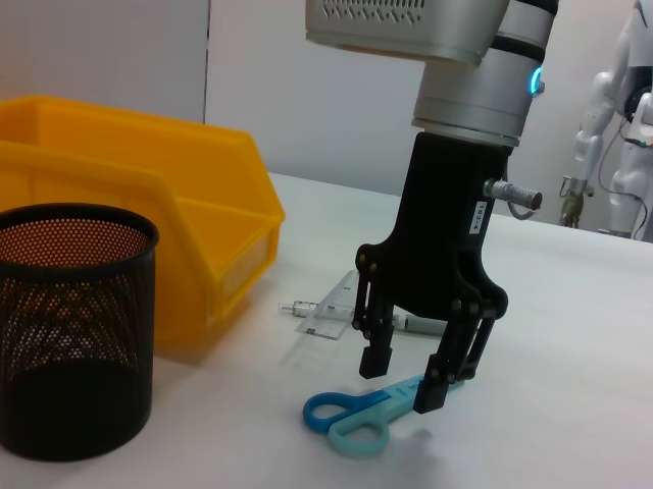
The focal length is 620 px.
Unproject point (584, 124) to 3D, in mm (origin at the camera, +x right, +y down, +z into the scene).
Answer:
(931, -431, 2206)

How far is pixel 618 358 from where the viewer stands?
0.467 metres

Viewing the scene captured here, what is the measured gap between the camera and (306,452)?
0.329 m

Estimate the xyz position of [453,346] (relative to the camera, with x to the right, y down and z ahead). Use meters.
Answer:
(0.067, 0.050, 0.313)

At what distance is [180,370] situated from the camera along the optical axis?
38.5 cm

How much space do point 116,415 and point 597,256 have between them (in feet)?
1.783

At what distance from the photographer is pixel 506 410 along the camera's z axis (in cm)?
38.7

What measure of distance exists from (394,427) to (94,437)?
0.529 feet

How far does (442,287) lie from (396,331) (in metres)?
0.161

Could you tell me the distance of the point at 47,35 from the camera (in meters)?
0.503

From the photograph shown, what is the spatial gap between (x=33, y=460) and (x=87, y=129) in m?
0.277

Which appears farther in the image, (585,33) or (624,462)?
(585,33)

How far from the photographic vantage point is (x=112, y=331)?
0.291 meters

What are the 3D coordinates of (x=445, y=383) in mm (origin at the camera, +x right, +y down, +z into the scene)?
(66, 72, 328)

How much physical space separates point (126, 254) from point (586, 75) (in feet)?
7.301

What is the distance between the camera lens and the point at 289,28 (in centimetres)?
78.4

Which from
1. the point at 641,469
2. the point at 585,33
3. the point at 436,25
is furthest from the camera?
the point at 585,33

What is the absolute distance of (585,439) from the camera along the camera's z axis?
14.55 inches

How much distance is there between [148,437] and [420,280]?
16.3 cm

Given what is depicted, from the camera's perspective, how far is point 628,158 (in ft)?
5.663

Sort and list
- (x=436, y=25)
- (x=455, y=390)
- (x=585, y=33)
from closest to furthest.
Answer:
(x=436, y=25)
(x=455, y=390)
(x=585, y=33)

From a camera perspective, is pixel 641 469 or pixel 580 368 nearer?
pixel 641 469

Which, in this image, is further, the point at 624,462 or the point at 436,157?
the point at 624,462
